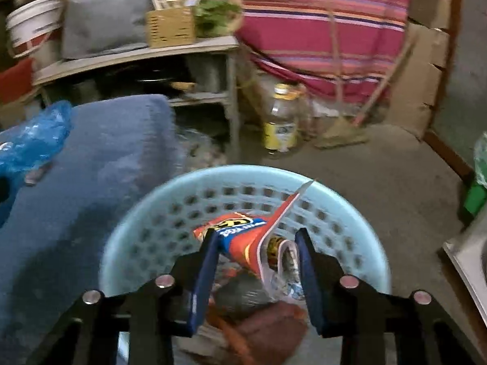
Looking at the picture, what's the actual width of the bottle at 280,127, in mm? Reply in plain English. The span of the bottle at 280,127 from edge to edge is 143 millimetres.
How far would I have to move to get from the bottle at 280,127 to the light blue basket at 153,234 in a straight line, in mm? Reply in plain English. The distance from the bottle at 280,127 to the light blue basket at 153,234 is 875 millimetres.
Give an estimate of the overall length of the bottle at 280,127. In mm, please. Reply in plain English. The object referred to as the bottle at 280,127 is roughly 312 millimetres long.
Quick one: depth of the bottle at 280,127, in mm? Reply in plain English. The range from the camera to the bottle at 280,127 is 1058 millimetres.
